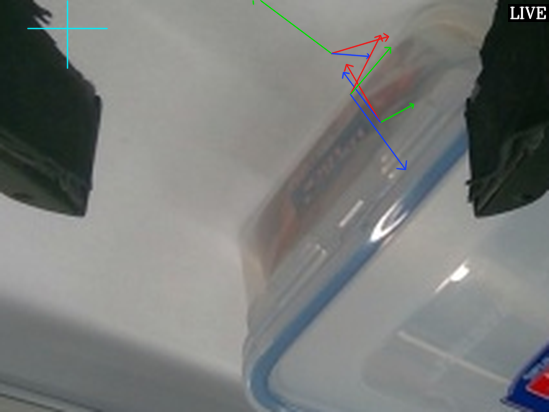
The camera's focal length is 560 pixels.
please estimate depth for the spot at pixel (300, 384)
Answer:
approximately 15.4 centimeters
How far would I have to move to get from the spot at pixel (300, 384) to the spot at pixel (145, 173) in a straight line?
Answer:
approximately 8.6 centimeters
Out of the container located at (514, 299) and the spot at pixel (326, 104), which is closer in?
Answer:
the container located at (514, 299)
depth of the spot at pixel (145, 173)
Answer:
approximately 19.0 centimeters
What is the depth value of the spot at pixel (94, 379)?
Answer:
approximately 23.2 centimeters
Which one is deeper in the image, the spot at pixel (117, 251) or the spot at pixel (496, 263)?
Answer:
the spot at pixel (117, 251)
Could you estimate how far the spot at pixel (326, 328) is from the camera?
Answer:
approximately 14.5 centimeters
